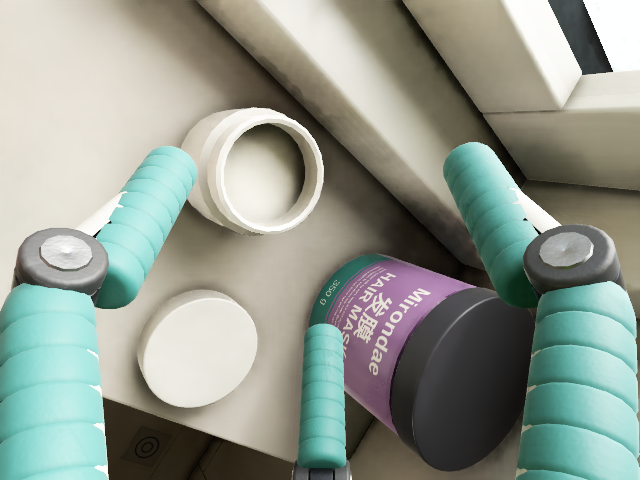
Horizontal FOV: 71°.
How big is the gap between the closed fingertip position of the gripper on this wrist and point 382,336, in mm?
94

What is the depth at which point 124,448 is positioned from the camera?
47.89 inches

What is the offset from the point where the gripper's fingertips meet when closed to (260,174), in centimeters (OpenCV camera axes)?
(-2.6, -3.1, 6.4)

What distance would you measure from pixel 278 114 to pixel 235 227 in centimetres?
5.1

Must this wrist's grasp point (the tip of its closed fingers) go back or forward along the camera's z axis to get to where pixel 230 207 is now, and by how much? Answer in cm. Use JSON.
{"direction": "forward", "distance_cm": 4.4}

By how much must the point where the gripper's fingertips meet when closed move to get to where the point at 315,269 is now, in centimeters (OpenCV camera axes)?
(-0.3, 1.5, 12.8)

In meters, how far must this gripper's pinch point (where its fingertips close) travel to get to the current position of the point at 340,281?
0.12

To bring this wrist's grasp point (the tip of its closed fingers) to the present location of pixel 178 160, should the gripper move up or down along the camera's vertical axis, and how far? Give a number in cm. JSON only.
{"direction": "up", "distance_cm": 2.3}

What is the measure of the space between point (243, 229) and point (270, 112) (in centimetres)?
5.0

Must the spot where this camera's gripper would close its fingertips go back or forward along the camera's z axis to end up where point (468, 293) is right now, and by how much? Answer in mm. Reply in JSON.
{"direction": "forward", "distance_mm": 73}

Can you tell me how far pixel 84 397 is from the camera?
0.210 feet

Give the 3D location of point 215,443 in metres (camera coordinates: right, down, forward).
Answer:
(-0.310, 0.604, 1.337)

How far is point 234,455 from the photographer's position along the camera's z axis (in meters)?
1.25

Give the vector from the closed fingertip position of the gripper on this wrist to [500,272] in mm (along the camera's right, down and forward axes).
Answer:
(33, 4, -47)

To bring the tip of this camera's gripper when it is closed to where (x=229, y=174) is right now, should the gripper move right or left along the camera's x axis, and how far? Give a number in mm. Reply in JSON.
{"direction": "left", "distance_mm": 38}

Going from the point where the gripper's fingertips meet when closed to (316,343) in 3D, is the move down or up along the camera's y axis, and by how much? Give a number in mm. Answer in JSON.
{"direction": "down", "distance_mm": 33}

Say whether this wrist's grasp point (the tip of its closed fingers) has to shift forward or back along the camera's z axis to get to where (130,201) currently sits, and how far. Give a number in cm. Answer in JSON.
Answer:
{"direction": "back", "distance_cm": 3.4}

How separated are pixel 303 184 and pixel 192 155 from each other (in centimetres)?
5.0

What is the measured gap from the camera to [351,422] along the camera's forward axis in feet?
0.98

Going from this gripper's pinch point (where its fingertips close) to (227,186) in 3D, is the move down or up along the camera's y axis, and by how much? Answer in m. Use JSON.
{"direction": "up", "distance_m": 0.025}
